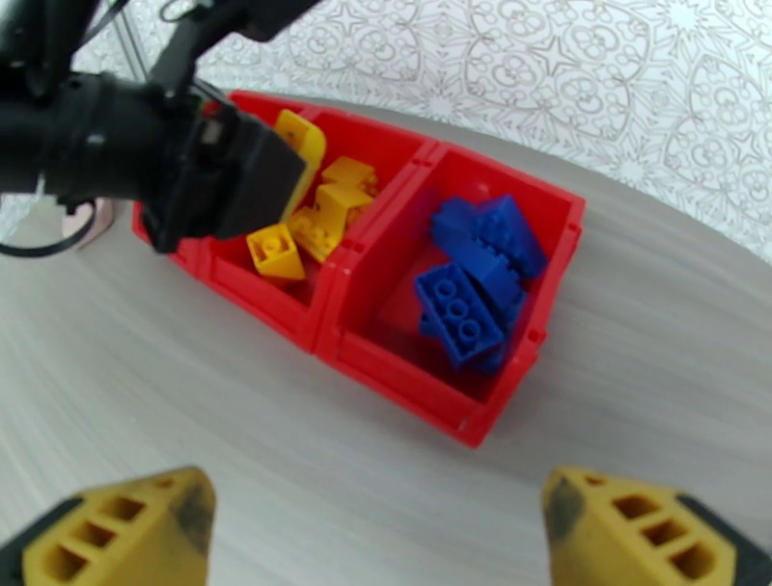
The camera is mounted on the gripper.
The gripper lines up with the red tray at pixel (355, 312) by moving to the left.
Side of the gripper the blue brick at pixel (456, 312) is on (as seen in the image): right
